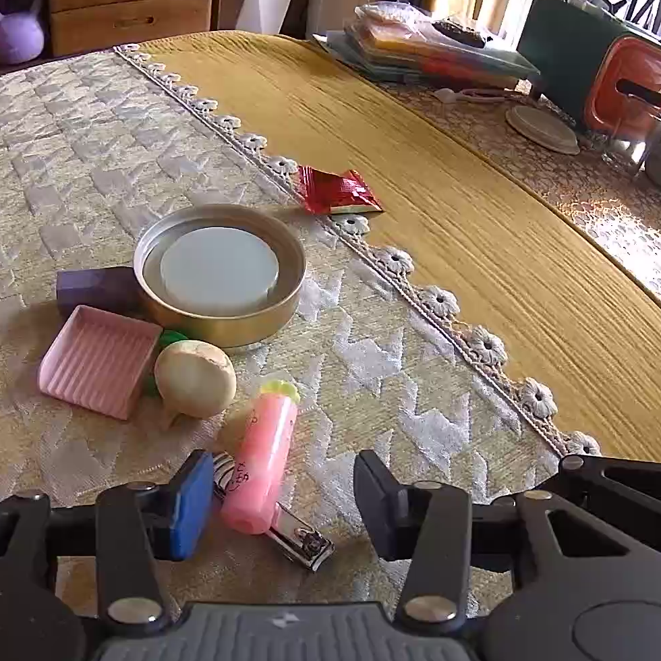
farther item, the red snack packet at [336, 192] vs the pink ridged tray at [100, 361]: the red snack packet
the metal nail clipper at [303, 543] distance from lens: 16 cm
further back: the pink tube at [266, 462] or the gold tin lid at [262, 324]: the gold tin lid
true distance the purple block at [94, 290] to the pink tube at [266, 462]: 11 cm
